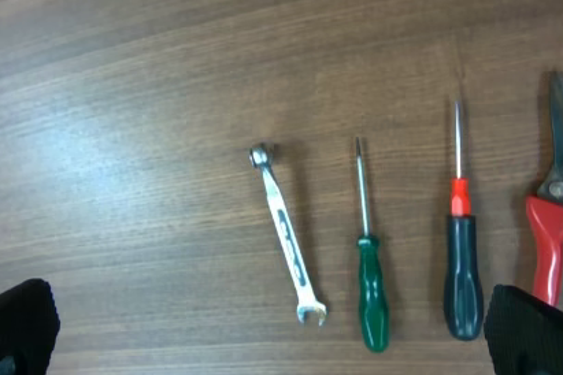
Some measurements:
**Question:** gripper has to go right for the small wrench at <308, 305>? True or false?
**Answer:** True

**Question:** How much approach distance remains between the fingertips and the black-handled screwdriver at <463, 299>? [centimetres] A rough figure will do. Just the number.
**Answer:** 13

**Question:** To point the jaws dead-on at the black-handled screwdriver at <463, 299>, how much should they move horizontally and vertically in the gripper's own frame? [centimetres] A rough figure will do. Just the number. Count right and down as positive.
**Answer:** +12, +13

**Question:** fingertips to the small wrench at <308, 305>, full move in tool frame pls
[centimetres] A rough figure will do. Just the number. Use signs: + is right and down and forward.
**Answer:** +3, +15, +15

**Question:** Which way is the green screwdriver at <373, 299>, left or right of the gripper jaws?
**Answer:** right

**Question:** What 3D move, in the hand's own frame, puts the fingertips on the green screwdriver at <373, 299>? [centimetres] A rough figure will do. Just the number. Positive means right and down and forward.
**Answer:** +6, +14, +14

